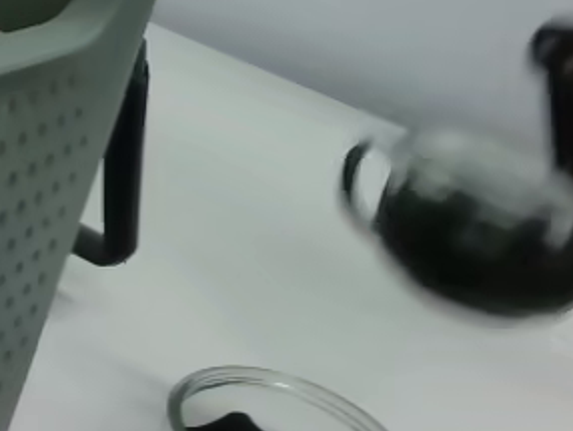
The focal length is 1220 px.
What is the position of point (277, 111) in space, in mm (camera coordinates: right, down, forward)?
(-6, -71, 833)

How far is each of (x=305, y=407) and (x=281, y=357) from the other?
0.383ft

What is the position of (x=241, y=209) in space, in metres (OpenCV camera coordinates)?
(-0.023, -0.003, 0.641)

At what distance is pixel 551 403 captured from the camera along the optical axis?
0.56 metres

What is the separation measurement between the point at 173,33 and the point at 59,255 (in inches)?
25.88

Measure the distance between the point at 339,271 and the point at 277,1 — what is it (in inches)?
14.95

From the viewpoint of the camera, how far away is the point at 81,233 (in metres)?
0.48

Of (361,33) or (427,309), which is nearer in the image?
(427,309)

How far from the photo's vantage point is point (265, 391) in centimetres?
39.4

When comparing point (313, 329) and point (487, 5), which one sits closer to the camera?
point (313, 329)

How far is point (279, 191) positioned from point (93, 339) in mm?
243

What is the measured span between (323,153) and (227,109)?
7.0cm

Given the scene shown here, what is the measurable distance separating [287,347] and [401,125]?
17.84 inches

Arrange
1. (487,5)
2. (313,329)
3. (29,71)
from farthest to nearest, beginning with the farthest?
1. (487,5)
2. (313,329)
3. (29,71)

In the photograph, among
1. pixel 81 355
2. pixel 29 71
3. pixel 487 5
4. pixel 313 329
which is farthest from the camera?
pixel 487 5

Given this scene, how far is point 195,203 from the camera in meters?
0.63

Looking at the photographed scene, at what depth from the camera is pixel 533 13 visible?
2.939ft

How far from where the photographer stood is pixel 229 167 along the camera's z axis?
0.69 meters

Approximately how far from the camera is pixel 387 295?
23.81 inches

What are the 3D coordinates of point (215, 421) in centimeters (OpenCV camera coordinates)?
(-2.2, 6.4, 38.0)

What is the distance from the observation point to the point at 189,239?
22.94 inches

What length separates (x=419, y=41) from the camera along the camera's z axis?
0.92 metres

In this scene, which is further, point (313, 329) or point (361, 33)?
point (361, 33)
